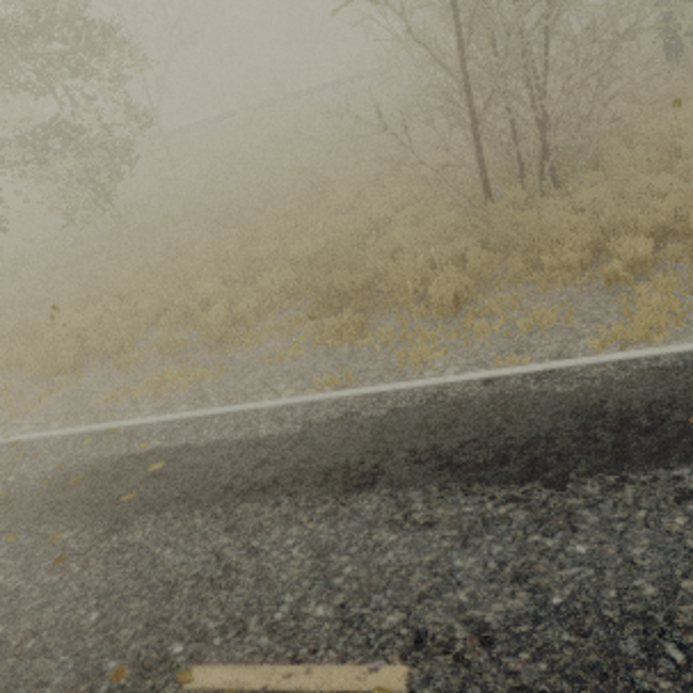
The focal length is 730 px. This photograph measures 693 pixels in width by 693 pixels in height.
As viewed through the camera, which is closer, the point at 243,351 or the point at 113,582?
the point at 113,582

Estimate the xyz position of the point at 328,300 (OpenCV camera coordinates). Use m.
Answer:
(-0.28, -0.71, 10.58)

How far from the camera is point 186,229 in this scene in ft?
56.7

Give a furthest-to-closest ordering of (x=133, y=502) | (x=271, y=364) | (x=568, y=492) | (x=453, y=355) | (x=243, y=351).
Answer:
(x=243, y=351) > (x=271, y=364) > (x=453, y=355) > (x=133, y=502) > (x=568, y=492)

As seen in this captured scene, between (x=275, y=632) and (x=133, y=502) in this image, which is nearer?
(x=275, y=632)

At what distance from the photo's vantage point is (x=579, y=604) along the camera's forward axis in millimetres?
4706

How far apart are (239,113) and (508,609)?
104ft

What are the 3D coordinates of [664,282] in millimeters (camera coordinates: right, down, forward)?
(3532, -753, 8225)

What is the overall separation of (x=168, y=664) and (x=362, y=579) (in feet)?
4.73

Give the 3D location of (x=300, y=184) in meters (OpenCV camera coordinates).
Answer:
(-1.17, -4.15, 18.04)

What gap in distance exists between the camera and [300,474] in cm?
687

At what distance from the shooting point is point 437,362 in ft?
27.7

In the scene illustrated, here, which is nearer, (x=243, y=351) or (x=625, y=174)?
(x=243, y=351)

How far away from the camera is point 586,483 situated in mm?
5643

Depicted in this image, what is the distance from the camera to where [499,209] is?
39.4 feet

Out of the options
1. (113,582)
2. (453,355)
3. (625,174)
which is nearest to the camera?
(113,582)

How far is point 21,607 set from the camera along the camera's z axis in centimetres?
629

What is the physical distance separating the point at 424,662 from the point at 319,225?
11.1m

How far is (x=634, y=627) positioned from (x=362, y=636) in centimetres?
166

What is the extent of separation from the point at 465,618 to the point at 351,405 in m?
3.23

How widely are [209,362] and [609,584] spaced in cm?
680

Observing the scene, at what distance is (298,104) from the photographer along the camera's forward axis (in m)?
33.7

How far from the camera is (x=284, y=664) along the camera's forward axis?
4961mm
